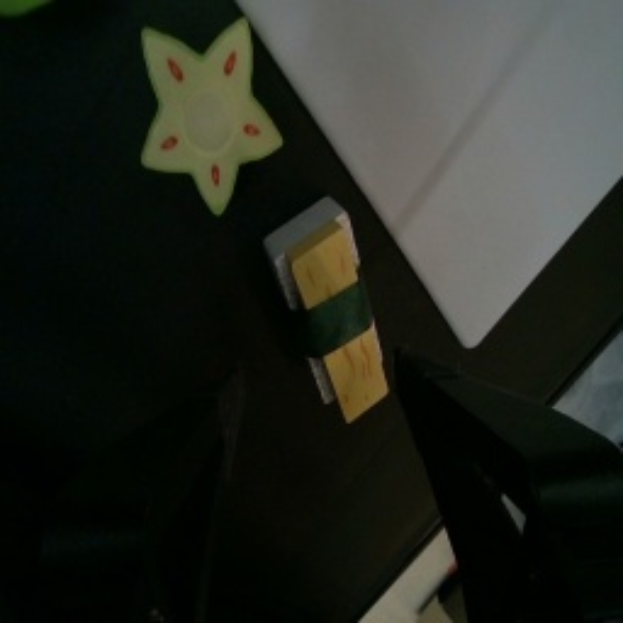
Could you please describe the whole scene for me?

A toy piece of sushi, with a yellow topping and a dark green band, lies on a dark surface between two black gripper fingers. Near it are a pale green star-shaped slice with red marks and a flat white board or panel. The lighting is dim, and a bit of something bright green shows at the top left corner.

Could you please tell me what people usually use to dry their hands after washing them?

A towel

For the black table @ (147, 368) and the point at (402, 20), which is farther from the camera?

the black table @ (147, 368)

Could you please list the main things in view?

Toy sushi, star-shaped slice, flat white object, black gripper fingers, dark surface

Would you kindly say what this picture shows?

It shows a robot gripper's view of a toy sushi piece and a star-shaped slice on a dark surface beside a flat white object.

